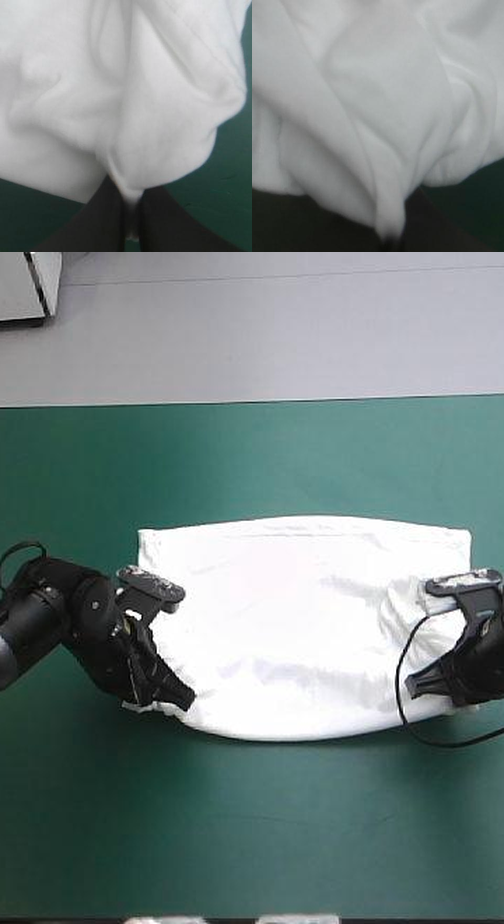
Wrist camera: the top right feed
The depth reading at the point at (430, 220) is 7.4 centimetres.
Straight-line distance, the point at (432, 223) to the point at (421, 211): 0.7 centimetres.
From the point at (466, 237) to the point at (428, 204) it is 1.9 centimetres.
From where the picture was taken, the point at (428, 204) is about 8.3 centimetres away.
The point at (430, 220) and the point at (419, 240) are 1.1 centimetres apart.
